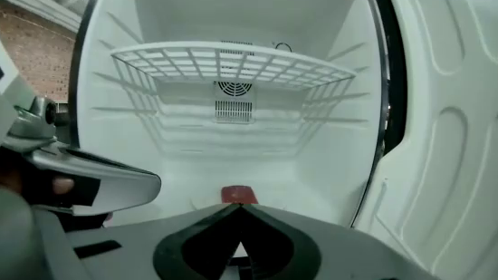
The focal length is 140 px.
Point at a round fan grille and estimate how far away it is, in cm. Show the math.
Pixel: (234, 89)
Endpoints: (220, 88), (248, 90)
Size in the image = sqrt((248 - 220)^2 + (90 - 88)^2) = 28 px
Real size ≈ 6.3 cm
Distance = focal length * real size / size in the image = 140 * 6.3 / 28 = 31.5 cm
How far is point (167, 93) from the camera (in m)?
0.286
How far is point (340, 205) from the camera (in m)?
0.188
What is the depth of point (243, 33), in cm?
28.6
